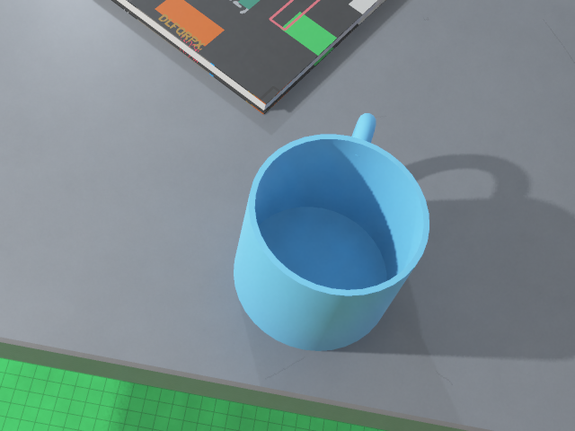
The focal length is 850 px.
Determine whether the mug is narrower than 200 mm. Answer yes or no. yes
